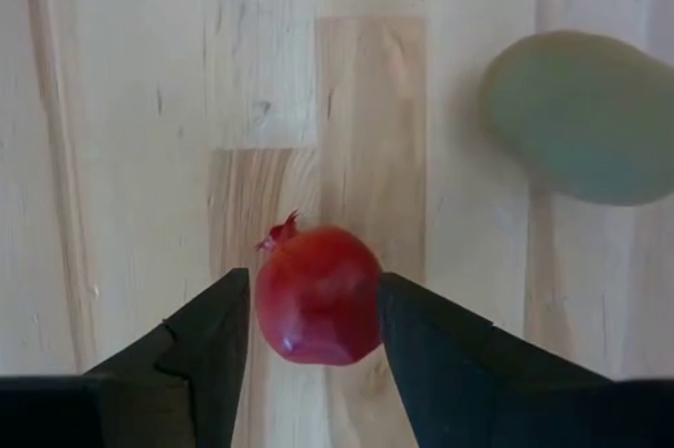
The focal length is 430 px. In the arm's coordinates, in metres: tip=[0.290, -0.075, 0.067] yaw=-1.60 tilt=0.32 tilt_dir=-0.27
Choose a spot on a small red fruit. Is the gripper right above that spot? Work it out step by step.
Small red fruit: at (320, 271)
Where the gripper would land: (303, 272)
Gap right in the picture ≈ 0.006 m
Gap up in the picture ≈ 0.000 m
Picture right, in the arm's axes = (cos(yaw), sin(yaw)) = (cos(-1.60), sin(-1.60)) = (-0.029, -1.000)
Picture up, in the arm's axes = (-sin(yaw), cos(yaw)) = (1.000, -0.029)
Move = gap right × picture right + gap up × picture up = 0.006 × (-0.029, -1.000) + 0.000 × (1.000, -0.029) = (0.000, -0.006) m
Target = tip + move = (0.290, -0.075) + (0.000, -0.006) = (0.290, -0.081) m
Distance to move = √(0.000² + (-0.006)²) = 0.006 m
Lined up (within 0.02 m)? 0.006 < 0.02, so yes
